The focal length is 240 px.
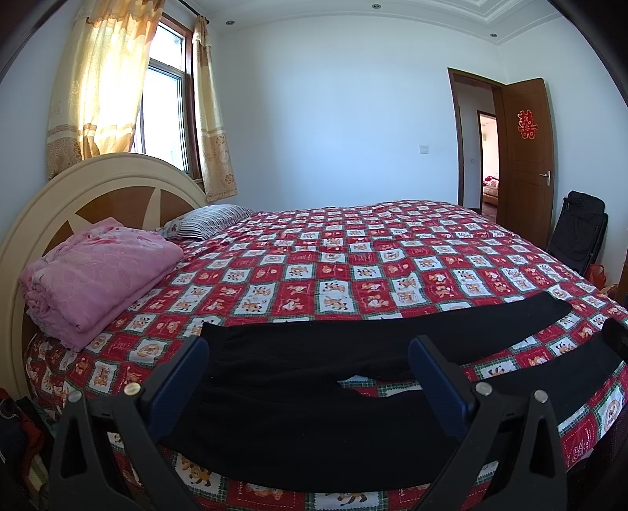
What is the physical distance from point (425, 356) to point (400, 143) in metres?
2.548

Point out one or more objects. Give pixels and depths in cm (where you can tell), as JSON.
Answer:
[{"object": "striped pillow", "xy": [208, 222], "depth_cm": 121.4}, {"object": "folded pink blanket", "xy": [98, 275]}, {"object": "open door", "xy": [526, 157]}, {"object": "headboard", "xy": [98, 185]}, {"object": "black folded chair", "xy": [577, 232]}]

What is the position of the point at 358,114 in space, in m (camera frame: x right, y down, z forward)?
(0.514, -1.526, 2.001)

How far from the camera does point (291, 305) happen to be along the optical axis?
53.3cm

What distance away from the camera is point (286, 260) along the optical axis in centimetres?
75.6

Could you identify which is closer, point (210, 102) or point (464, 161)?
point (210, 102)

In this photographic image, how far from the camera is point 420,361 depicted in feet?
0.303

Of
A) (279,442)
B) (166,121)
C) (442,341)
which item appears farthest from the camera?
(166,121)

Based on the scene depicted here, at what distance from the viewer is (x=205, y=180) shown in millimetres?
1679

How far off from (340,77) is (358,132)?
64.3cm

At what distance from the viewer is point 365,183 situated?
2.293m

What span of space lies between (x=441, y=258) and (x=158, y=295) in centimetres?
86.7

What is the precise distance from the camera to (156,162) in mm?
1097

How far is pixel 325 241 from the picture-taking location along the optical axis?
917 mm

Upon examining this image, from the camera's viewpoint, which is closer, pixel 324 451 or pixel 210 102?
pixel 324 451

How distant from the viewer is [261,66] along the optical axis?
1811 millimetres

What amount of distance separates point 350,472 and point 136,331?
52.3 cm

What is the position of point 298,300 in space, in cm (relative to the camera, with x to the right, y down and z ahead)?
(-1.8, 7.5, 55.0)
